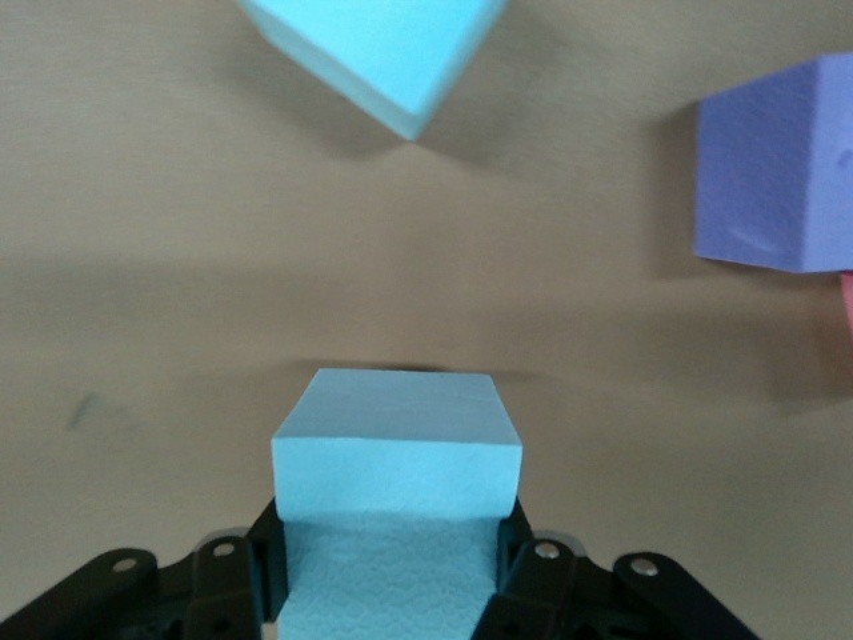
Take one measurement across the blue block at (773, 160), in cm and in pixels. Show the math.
Actual size ≈ 5.8 cm
Opposite edges: (773, 74), (773, 267)
Size in the image = 267 - 74 = 193 px
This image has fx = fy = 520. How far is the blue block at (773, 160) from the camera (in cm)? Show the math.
Depth = focal length × actual size / size in the image = 520 × 5.8 / 193 = 15.6 cm
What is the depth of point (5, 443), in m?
0.213
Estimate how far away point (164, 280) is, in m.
0.201
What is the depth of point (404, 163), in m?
0.194
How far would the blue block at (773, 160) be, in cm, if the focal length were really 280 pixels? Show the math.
Depth = focal length × actual size / size in the image = 280 × 5.8 / 193 = 8.4 cm
